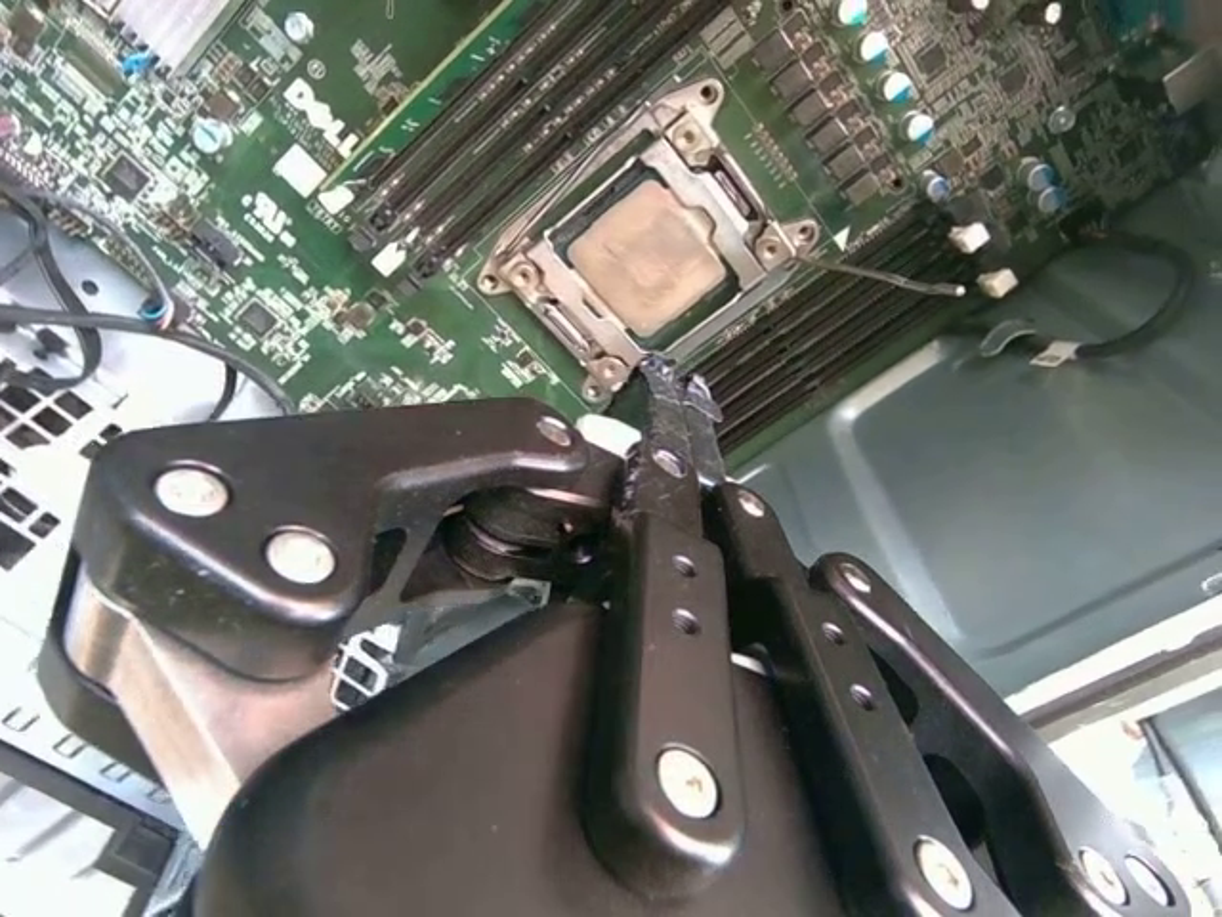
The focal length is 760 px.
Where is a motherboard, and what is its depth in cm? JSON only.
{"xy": [409, 201], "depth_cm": 24.5}
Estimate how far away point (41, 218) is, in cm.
24.8
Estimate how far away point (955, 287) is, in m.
0.260
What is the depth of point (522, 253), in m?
0.254
